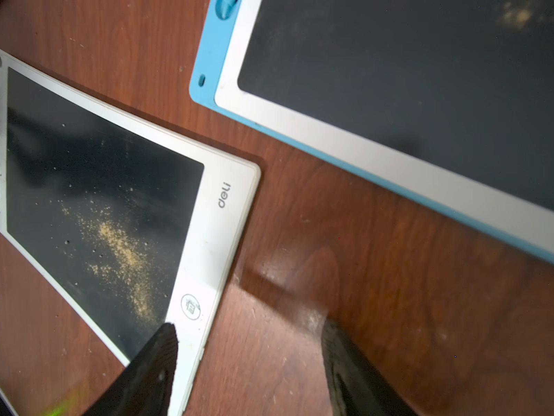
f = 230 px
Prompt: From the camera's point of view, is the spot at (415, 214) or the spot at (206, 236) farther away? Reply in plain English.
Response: The spot at (206, 236), I'd say.

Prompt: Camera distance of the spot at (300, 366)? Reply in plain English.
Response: It's 0.105 m away.

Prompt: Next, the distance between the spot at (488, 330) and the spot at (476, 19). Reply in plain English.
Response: I get 0.086 m.

